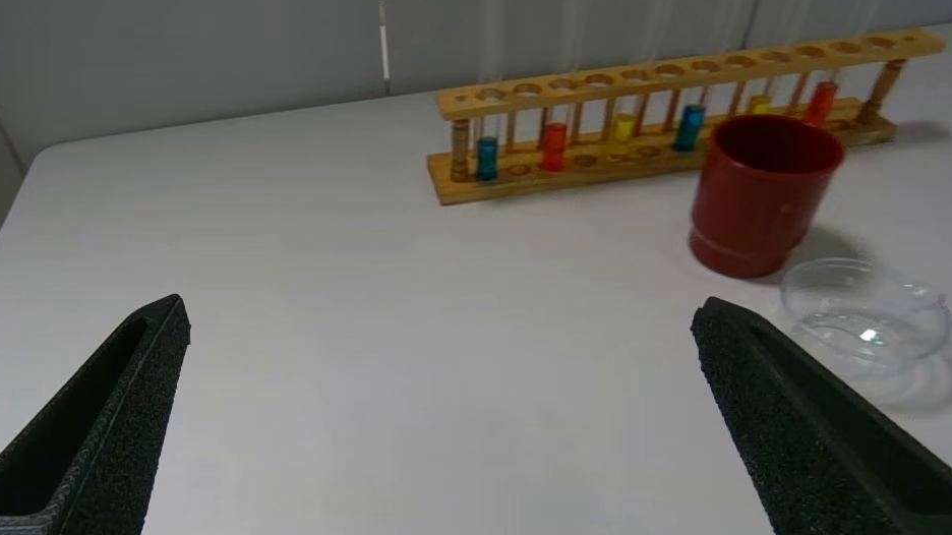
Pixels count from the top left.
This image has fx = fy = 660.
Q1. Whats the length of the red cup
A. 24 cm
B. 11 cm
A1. B

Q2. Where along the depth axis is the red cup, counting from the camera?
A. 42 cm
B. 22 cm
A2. A

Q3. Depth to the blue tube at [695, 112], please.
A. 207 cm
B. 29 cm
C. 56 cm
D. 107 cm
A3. C

